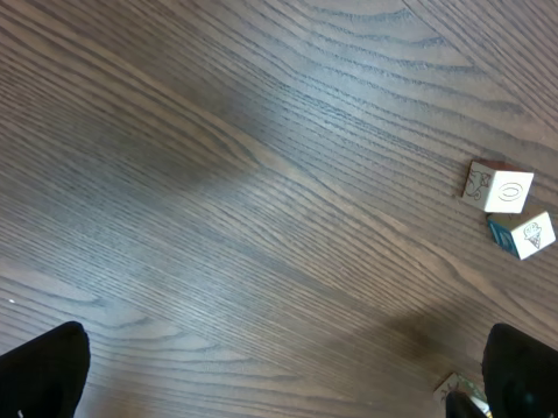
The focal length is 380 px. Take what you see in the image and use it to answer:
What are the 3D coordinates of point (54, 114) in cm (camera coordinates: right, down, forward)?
(-13.9, -5.8, 23.4)

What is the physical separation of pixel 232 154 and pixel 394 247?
0.148 metres

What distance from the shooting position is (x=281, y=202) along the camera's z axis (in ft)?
0.901

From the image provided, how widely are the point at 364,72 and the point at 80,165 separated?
196mm

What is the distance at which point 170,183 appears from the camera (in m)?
0.259

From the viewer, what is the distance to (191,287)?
0.950 ft

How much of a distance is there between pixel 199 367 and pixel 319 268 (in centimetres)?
13.3

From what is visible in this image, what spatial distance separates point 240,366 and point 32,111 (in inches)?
9.69

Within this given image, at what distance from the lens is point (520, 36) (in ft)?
0.841

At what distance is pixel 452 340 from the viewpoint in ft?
1.139

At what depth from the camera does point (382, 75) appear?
25.3cm

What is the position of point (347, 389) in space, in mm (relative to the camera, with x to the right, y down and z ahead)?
(64, 169, 351)

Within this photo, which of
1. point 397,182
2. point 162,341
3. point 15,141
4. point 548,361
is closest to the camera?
point 548,361

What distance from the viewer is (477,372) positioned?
36.7cm

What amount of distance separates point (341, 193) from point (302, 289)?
84mm

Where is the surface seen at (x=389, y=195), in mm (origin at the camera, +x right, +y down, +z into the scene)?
(83, -10, 285)

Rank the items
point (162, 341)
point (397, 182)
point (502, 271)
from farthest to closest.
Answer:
point (502, 271)
point (162, 341)
point (397, 182)

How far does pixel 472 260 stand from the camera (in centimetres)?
31.8

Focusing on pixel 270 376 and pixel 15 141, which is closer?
pixel 15 141

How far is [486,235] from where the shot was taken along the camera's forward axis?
310 mm

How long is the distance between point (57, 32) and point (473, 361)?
0.427 m

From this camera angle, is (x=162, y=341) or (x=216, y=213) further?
(x=162, y=341)
